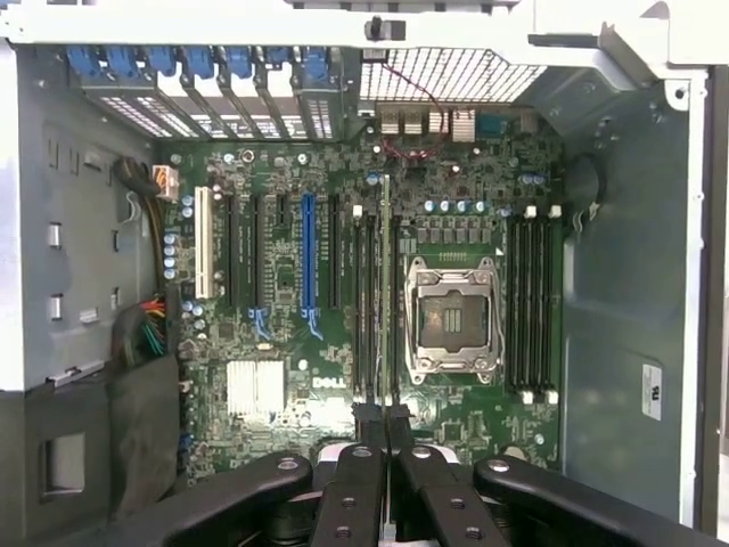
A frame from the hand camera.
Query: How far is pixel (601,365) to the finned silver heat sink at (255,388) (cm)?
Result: 26 cm
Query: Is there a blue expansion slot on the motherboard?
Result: Yes, there is a blue expansion slot on the motherboard.
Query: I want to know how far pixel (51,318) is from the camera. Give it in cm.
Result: 23 cm
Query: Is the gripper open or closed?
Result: The gripper is nearly closed, with its jaws gripping a thin green stick.
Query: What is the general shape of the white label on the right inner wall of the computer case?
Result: The white label is rectangular.
